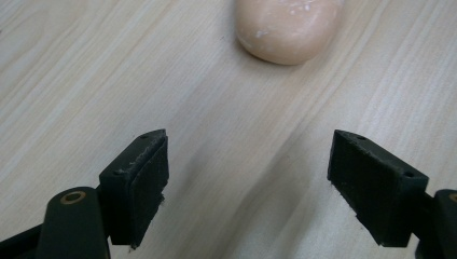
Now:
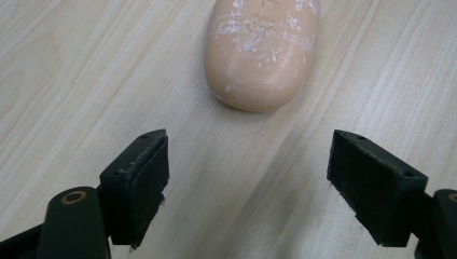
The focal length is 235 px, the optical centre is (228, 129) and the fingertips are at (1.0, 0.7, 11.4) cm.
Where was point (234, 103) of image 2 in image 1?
[263, 50]
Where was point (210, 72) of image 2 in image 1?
[242, 18]
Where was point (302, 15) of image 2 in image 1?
out of view
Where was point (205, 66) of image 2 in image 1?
[236, 14]
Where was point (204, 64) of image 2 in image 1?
[234, 13]
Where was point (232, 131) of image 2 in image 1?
[256, 82]
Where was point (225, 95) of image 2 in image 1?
[255, 41]
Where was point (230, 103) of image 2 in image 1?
[258, 51]
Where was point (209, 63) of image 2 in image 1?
[242, 9]
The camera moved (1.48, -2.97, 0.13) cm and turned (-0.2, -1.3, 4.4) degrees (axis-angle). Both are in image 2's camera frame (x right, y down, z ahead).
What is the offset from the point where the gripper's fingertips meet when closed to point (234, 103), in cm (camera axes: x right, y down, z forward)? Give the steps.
Same point in image 1: (263, 50)
Lens distortion: small
Corrected for the turn = (263, 50) rotated by (0.2, 1.3, -4.4) degrees = (262, 46)
Disparity in y = 46 - 103 = -57 px
Pixels from centre = 46 - 129 = -83 px
Depth = (focal length × move down - pixels from centre × move ahead) / disparity = (235 × (-2.97) - (-83) × 0.13) / (-57) = (-697.95 - (-10.79)) / (-57) = -687.16 / (-57) = 12.1 cm
Right of the camera = (x - centre x) × depth / focal length = (234 - 228) × 12.1 / 235 = 0.3 cm
Down from the camera = (y - centre y) × depth / focal length = (103 - 129) × 12.1 / 235 = -1.3 cm
From the fingertips = (right, down, depth) - fingertips = (0.3, -1.3, 12.1) - (1.0, 0.7, 11.4) = (-0.7, -2.0, 0.7) cm
Between the fingers? maybe
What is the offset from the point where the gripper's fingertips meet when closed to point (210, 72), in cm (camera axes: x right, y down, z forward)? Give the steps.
Same point in image 1: (242, 18)
Lens distortion: small
Corrected for the turn = (242, 18) rotated by (0.2, 1.3, -4.4) degrees = (239, 16)
Disparity in y = 16 - 72 = -56 px
Pixels from centre = 16 - 129 = -113 px
Depth = (focal length × move down - pixels from centre × move ahead) / disparity = (235 × (-2.97) - (-113) × 0.13) / (-56) = (-697.95 - (-14.69)) / (-56) = -683.26 / (-56) = 12.2 cm
Right of the camera = (x - centre x) × depth / focal length = (210 - 228) × 12.2 / 235 = -0.9 cm
Down from the camera = (y - centre y) × depth / focal length = (72 - 129) × 12.2 / 235 = -3.0 cm
From the fingertips = (right, down, depth) - fingertips = (-0.9, -3.0, 12.2) - (1.0, 0.7, 11.4) = (-1.9, -3.7, 0.8) cm
Between the fingers? no
